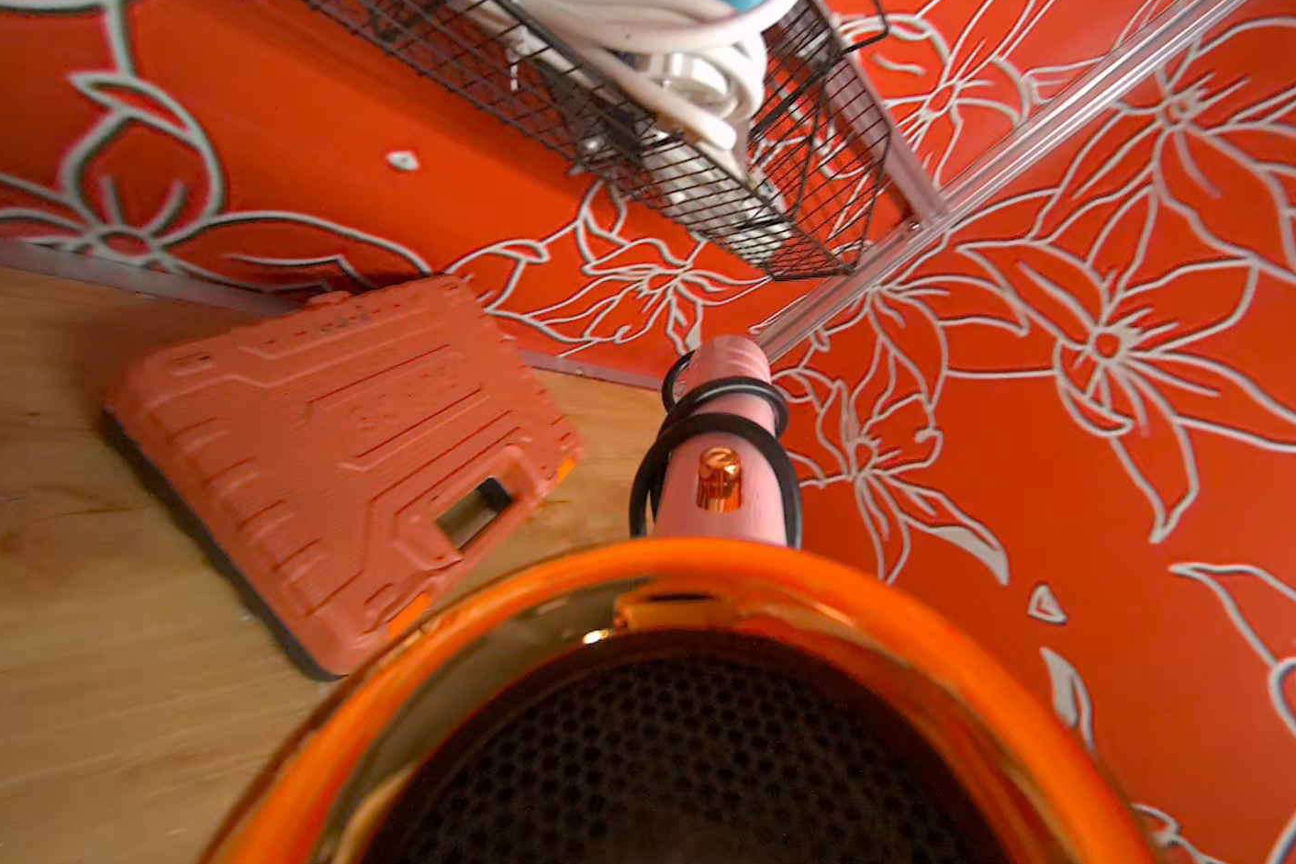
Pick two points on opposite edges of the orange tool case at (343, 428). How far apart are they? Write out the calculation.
Real size ≈ 18.1 cm
Edges: (258, 324), (460, 571)
Size in pixels = √((460 − 258)² + (571 − 324)²) = 319 px
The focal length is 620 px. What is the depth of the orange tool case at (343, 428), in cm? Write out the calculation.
Distance = focal length × real size ÷ size in pixels = 620 × 18.1 ÷ 319 = 35.2 cm
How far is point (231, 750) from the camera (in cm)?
30.0
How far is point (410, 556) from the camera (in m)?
0.362
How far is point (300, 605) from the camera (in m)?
0.311
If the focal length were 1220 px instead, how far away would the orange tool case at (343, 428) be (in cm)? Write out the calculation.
Distance = focal length × real size ÷ size in pixels = 1220 × 18.1 ÷ 319 = 69.2 cm
